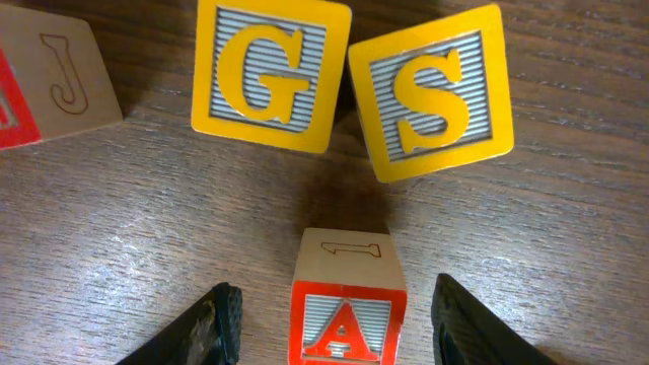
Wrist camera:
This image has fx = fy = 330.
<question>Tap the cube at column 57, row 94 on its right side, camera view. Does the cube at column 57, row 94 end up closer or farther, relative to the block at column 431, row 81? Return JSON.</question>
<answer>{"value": "farther"}</answer>
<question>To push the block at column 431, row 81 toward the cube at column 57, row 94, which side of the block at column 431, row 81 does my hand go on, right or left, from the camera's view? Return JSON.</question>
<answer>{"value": "right"}</answer>
